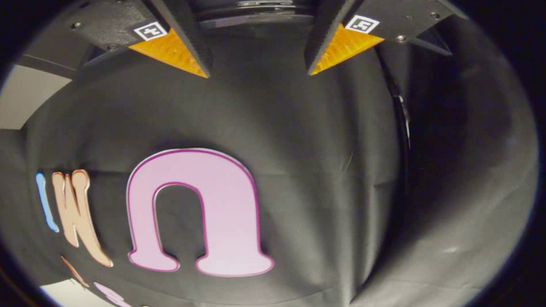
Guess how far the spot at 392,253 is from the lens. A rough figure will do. About 24cm
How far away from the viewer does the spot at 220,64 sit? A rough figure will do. About 30cm
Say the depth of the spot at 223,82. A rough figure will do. About 30cm
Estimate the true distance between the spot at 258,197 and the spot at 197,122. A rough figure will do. About 17cm
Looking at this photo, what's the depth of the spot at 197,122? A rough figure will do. About 29cm
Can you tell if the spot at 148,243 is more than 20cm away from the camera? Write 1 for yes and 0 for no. 1
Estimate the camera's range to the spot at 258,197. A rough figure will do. About 30cm
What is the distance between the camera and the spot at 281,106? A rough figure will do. About 30cm
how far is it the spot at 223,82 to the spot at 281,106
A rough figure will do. About 11cm
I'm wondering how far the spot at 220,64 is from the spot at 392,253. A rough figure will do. About 50cm
